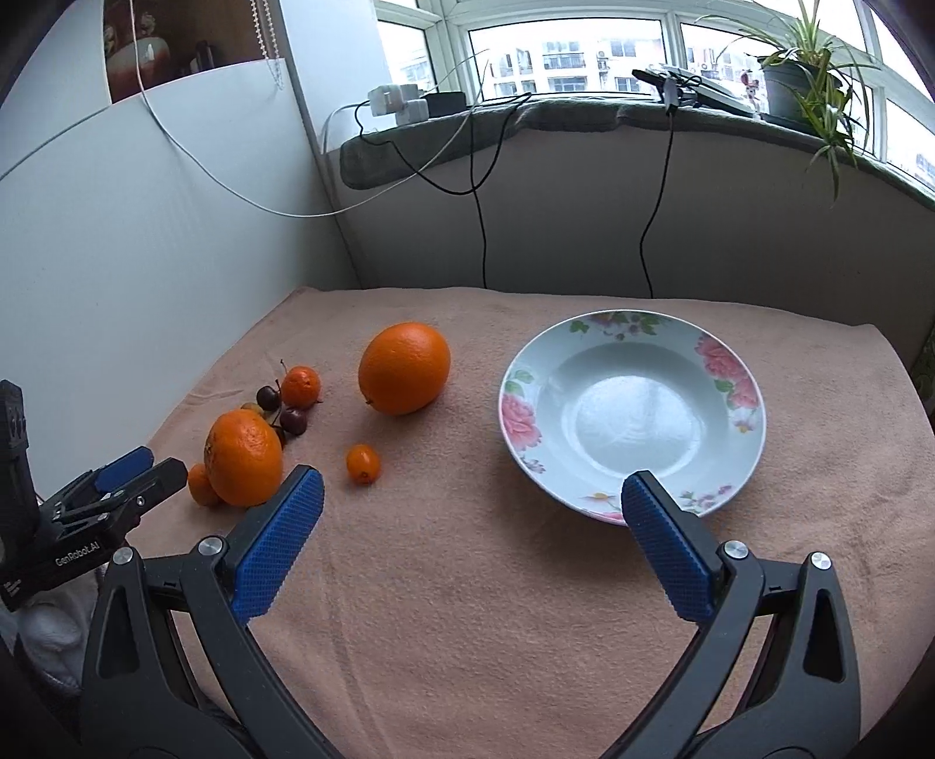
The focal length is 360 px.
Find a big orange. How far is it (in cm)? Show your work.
Position in the image: (404, 367)
Edge pixels: (382, 412), (426, 324)
Apparent size = sqrt((426 - 382)**2 + (412 - 324)**2) = 98 px
Physical size ~ 7.2 cm
Distance = focal length * physical size / apparent size = 360 * 7.2 / 98 = 26.4 cm
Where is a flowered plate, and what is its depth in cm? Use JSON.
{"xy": [608, 396], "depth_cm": 24.4}
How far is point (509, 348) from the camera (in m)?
0.312
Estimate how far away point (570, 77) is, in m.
0.843
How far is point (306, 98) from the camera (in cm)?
41.6
